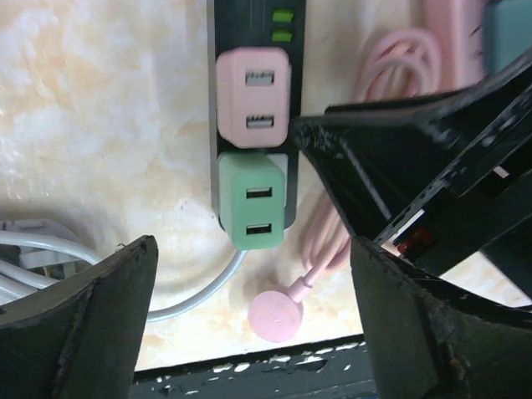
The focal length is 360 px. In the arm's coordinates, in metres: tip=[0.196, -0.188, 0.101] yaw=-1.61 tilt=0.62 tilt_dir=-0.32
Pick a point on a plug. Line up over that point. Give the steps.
Plug: pixel (253, 71)
Spot straight below the gripper: (244, 228)
Gap right in the picture ≈ 0.003 m
Gap up in the picture ≈ 0.069 m
Picture right, in the arm's axes = (cos(yaw), sin(yaw)) = (cos(-1.61), sin(-1.61)) = (-0.039, -0.999)
Picture up, in the arm's axes = (-sin(yaw), cos(yaw)) = (0.999, -0.039)
Move = gap right * picture right + gap up * picture up = 0.003 * (-0.039, -0.999) + 0.069 * (0.999, -0.039) = (0.069, -0.006) m
Target = tip + move = (0.196, -0.188) + (0.069, -0.006) = (0.265, -0.194) m
Length of the move = sqrt(0.069^2 + (-0.006)^2) = 0.069 m
Already lined up (within 0.02 m)? 0.069 >= 0.02, so no
